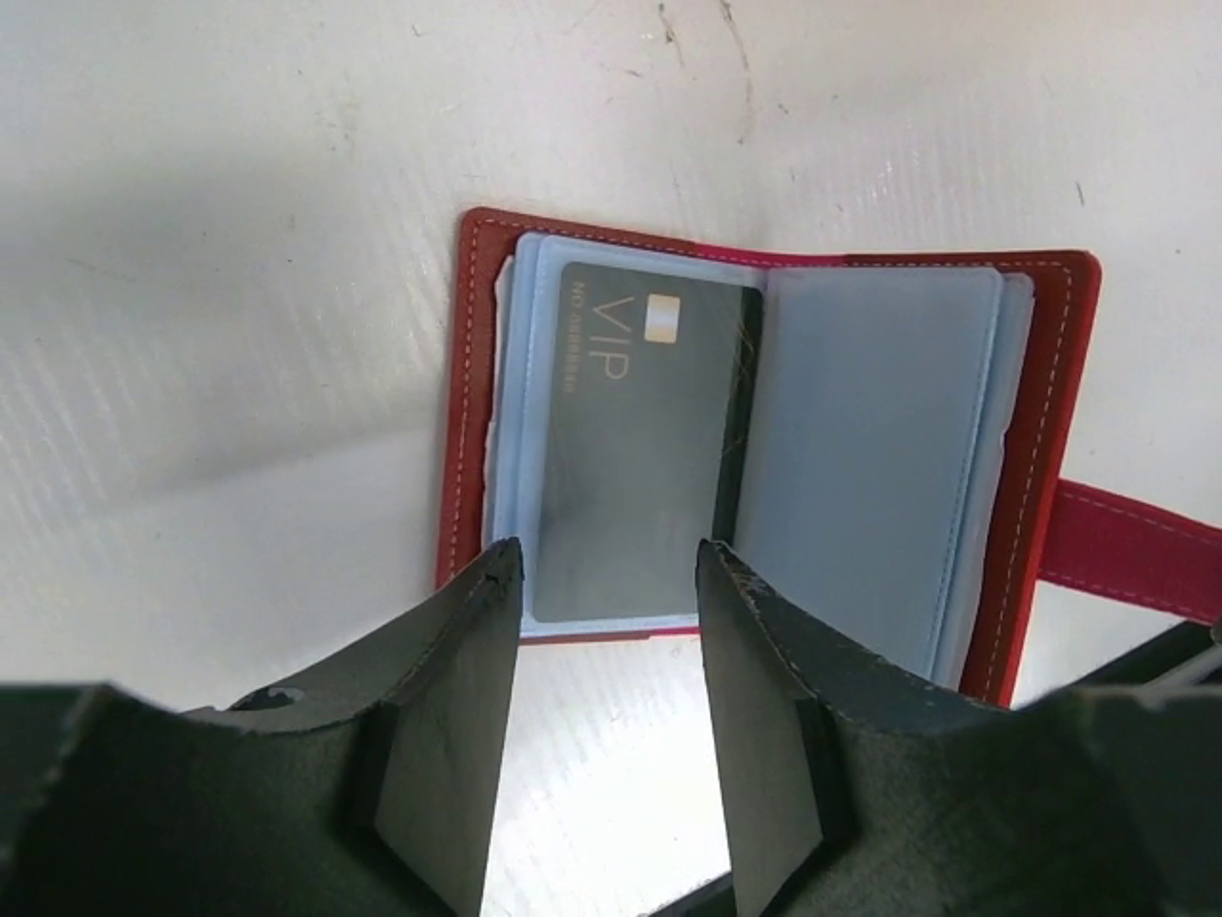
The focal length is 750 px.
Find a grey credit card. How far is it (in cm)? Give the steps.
Pixel: (631, 449)
Edges: (633, 616), (663, 275)
Span in pixels = sqrt((663 - 633)^2 + (616 - 275)^2) = 342 px
True span: about 8.4 cm
Distance = focal length * true span / span in pixels = 750 * 8.4 / 342 = 18.4 cm
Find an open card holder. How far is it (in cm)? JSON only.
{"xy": [869, 459], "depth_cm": 15.8}
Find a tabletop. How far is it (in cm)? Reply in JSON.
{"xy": [231, 191], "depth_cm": 15.1}
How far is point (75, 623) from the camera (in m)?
0.154
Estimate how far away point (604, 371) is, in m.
0.176
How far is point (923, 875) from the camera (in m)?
0.050
